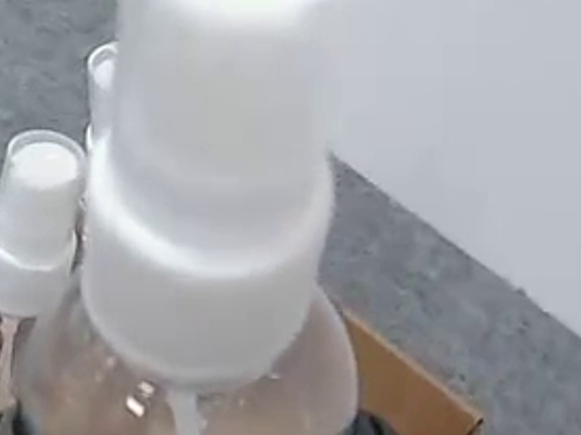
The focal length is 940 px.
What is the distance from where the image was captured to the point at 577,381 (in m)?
0.445

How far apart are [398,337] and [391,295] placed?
1.00 inches

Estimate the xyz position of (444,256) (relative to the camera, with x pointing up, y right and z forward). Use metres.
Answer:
(-0.020, 0.077, 0.478)

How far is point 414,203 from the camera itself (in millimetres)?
493

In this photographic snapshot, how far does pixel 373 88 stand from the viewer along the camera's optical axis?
48.1cm

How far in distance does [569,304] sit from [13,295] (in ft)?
1.031

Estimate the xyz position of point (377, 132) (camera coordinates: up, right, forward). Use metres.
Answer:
(0.043, 0.044, 0.490)

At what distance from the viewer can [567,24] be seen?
1.385ft

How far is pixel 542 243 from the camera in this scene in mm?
466

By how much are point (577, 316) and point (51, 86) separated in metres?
0.281

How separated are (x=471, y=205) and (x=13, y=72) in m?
0.236

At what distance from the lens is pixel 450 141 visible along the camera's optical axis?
0.471 metres

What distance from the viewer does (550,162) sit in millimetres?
450

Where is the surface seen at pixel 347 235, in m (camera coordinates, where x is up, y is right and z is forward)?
(-0.009, 0.028, 0.461)

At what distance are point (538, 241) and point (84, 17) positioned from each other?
26.5cm

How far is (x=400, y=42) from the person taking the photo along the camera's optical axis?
46.5 cm

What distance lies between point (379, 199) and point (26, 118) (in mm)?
183

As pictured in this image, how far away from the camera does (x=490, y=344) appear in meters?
0.442
